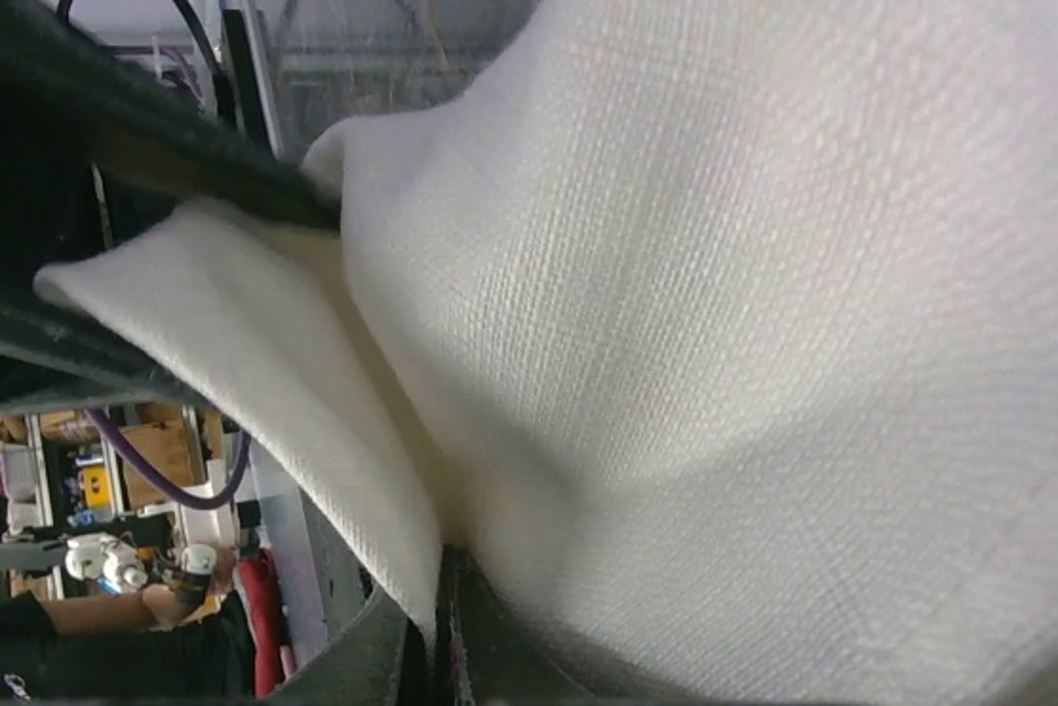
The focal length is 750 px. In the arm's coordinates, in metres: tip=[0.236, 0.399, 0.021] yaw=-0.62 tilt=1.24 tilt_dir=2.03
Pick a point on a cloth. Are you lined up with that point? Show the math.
Cloth: pixel (680, 324)
Going straight down, the gripper lands at: (497, 549)
Gap right in the image ≈ 0.053 m
Gap up in the image ≈ 0.059 m
Image right, in the arm's axes = (cos(yaw), sin(yaw)) = (cos(-0.62), sin(-0.62)) = (0.814, -0.581)
Image up, in the arm's axes = (-sin(yaw), cos(yaw)) = (0.581, 0.814)
Move = gap right × image right + gap up × image up = 0.053 × (0.814, -0.581) + 0.059 × (0.581, 0.814) = (0.077, 0.017) m
Goal = tip + move = (0.236, 0.399) + (0.077, 0.017) = (0.313, 0.416) m
Distance to move = √(0.077² + 0.017²) = 0.079 m
Lined up (within 0.02 m)? 0.079 ≥ 0.02, so no
